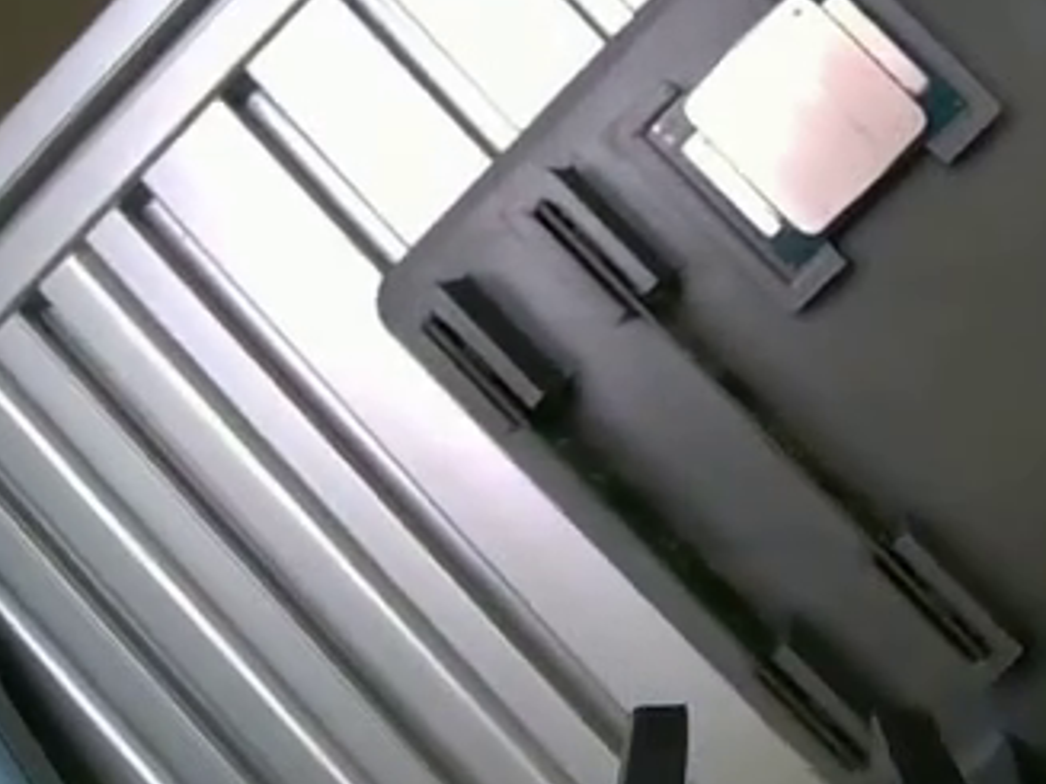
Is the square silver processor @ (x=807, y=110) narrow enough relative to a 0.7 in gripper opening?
no
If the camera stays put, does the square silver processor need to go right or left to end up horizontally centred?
left
